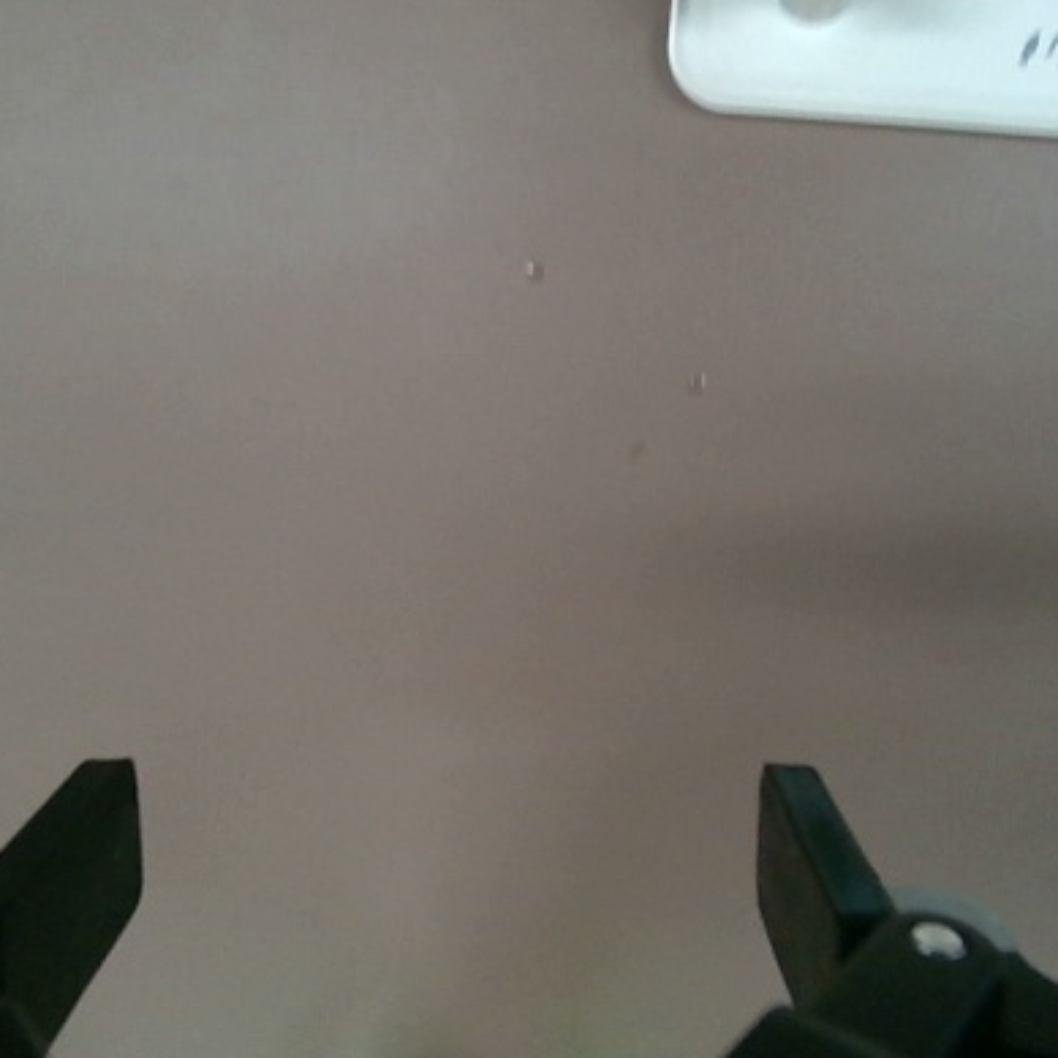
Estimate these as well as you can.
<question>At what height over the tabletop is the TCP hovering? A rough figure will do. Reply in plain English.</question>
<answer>The tips are 46 centimetres up.</answer>
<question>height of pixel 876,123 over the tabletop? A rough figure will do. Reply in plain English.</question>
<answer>It's 0 centimetres up.</answer>
